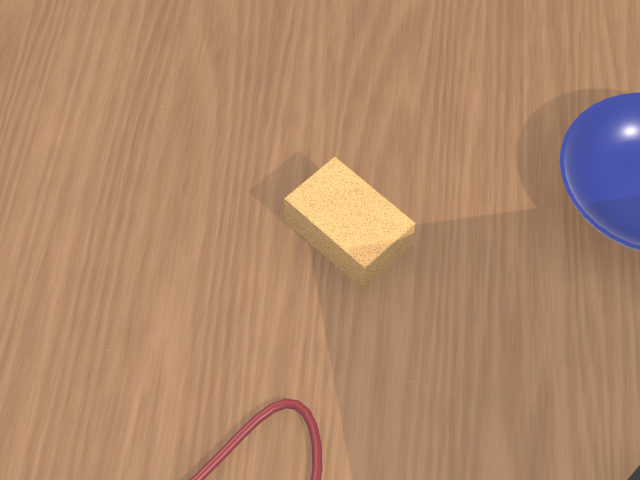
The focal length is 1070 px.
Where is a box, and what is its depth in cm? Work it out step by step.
Location: (349, 222)
Edges: (304, 181), (394, 260)
Apparent size = sqrt((394 - 304)^2 + (260 - 181)^2) = 120 px
True size: about 7.8 cm
Depth = focal length * true size / apparent size = 1070 * 7.8 / 120 = 69.5 cm
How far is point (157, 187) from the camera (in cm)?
73.4
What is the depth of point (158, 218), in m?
0.721
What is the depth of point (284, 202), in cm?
69.9
